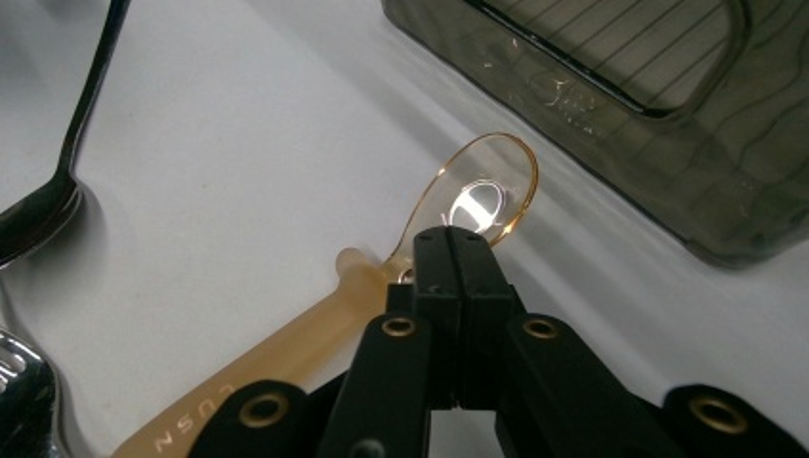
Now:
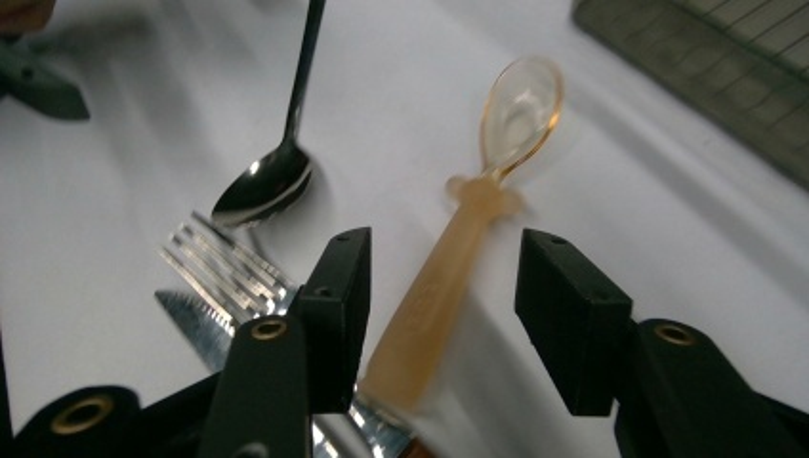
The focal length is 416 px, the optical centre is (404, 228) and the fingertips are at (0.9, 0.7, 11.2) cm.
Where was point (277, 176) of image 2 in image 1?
[33, 218]
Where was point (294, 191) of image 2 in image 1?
[47, 235]
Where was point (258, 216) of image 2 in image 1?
out of view
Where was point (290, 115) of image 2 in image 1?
[69, 142]
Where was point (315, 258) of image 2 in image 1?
[77, 318]
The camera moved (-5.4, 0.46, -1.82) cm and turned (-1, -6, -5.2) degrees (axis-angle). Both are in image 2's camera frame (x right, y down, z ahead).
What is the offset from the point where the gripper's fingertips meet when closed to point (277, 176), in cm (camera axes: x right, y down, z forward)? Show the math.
Match in image 1: (33, 218)
Lens distortion: small
Without the rotation = (33, 218) rotated by (1, 6, 5.2) degrees = (107, 183)
Disparity in x = 107 - 277 = -170 px
Pixels from centre = 107 - 404 = -297 px
Depth = (focal length × move right - pixels from centre × move ahead) / disparity = (416 × (-5.4) - (-297) × (-1.82)) / (-170) = (-2246.4 - 540.54) / (-170) = -2786.94 / (-170) = 16.4 cm
Right of the camera = (x - centre x) × depth / focal length = (277 - 404) × 16.4 / 416 = -5.0 cm
Down from the camera = (y - centre y) × depth / focal length = (176 - 228) × 16.4 / 416 = -2.0 cm
From the fingertips = (right, down, depth) - fingertips = (-5.0, -2.0, 16.4) - (0.9, 0.7, 11.2) = (-5.9, -2.7, 5.2) cm
Between the fingers? no
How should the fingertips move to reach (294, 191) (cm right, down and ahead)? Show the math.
Match in image 1: (47, 235)
Lens distortion: small
Without the rotation = (47, 235) rotated by (1, 6, 5.2) degrees = (118, 199)
Disparity in x = 118 - 294 = -176 px
Pixels from centre = 118 - 404 = -286 px
Depth = (focal length × move right - pixels from centre × move ahead) / disparity = (416 × (-5.4) - (-286) × (-1.82)) / (-176) = (-2246.4 - 520.52) / (-176) = -2766.92 / (-176) = 15.7 cm
Right of the camera = (x - centre x) × depth / focal length = (294 - 404) × 15.7 / 416 = -4.2 cm
Down from the camera = (y - centre y) × depth / focal length = (191 - 228) × 15.7 / 416 = -1.4 cm
From the fingertips = (right, down, depth) - fingertips = (-4.2, -1.4, 15.7) - (0.9, 0.7, 11.2) = (-5.1, -2.1, 4.5) cm
Between the fingers? no
